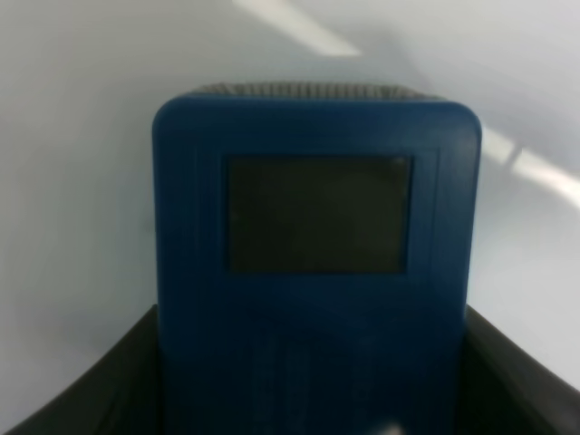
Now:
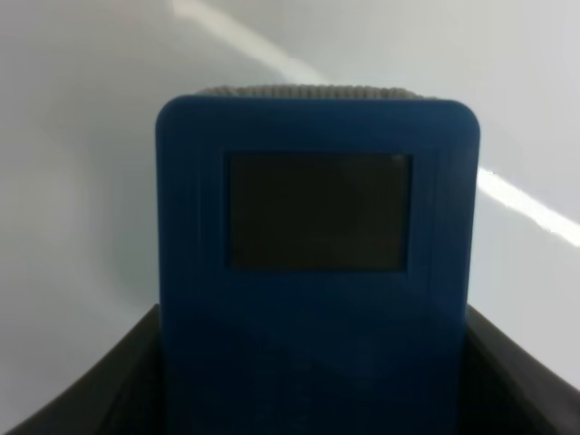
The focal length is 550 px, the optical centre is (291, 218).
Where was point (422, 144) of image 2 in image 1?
moved
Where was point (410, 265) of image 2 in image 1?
moved
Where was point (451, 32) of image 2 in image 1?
out of view
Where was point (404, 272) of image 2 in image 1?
moved
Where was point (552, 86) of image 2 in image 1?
out of view
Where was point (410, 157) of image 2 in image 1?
moved
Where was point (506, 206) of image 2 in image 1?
out of view
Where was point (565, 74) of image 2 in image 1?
out of view
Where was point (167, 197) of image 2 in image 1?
moved
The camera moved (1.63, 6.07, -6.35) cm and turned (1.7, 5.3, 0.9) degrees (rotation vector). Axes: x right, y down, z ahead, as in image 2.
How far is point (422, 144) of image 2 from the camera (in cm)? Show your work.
Same point in image 1: it moved, so can't triangulate
Estimated depth ≈ 10.3 cm
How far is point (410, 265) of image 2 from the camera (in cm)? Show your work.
Same point in image 1: it moved, so can't triangulate
Estimated depth ≈ 10.6 cm
